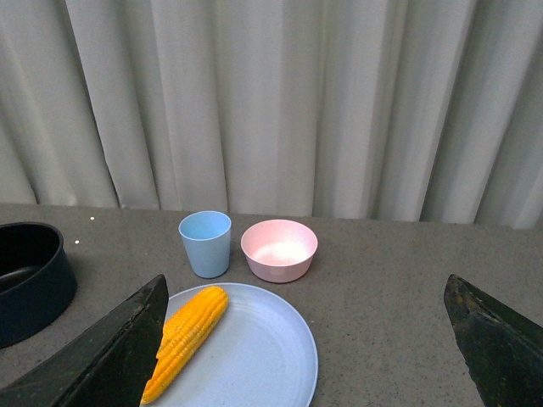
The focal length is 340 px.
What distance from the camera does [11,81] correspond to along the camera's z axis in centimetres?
59.4

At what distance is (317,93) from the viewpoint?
575 mm

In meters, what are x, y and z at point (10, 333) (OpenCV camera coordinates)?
(-0.323, 0.156, 0.414)

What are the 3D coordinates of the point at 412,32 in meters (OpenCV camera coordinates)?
(0.224, -0.279, 0.533)

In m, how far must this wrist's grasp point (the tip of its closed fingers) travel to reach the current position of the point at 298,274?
0.414

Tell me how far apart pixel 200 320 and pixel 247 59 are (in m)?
0.399

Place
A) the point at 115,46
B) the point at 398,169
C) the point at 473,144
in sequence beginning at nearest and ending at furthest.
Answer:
the point at 115,46
the point at 473,144
the point at 398,169

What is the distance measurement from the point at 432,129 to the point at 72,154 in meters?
0.663

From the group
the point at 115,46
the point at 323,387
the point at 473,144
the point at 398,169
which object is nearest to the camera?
the point at 323,387

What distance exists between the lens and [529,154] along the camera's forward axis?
58.2 cm

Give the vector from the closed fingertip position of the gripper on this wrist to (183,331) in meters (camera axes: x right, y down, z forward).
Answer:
(-0.108, 0.117, 0.280)

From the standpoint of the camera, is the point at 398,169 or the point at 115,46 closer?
the point at 115,46

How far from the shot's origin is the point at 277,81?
0.545 meters

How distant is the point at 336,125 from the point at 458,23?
232 mm

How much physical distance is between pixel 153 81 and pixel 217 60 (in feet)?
0.389

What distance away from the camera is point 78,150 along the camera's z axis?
2.084ft

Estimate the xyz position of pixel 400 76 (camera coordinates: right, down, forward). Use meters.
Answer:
(0.220, -0.224, 0.573)

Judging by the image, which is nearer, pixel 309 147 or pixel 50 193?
pixel 309 147

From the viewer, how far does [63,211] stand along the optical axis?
69.4 centimetres

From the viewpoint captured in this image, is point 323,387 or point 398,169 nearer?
point 323,387

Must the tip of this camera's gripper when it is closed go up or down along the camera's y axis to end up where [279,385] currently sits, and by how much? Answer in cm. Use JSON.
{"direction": "down", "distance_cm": 17.2}

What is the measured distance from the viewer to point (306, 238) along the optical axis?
1.819 feet

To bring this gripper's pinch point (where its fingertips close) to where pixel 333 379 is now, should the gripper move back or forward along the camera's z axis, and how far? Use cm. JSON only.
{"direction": "forward", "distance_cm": 27.9}

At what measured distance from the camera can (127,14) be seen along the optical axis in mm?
529

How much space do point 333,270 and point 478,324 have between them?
46.3 cm

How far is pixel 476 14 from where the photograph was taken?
20.26 inches

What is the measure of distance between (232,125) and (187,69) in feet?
0.395
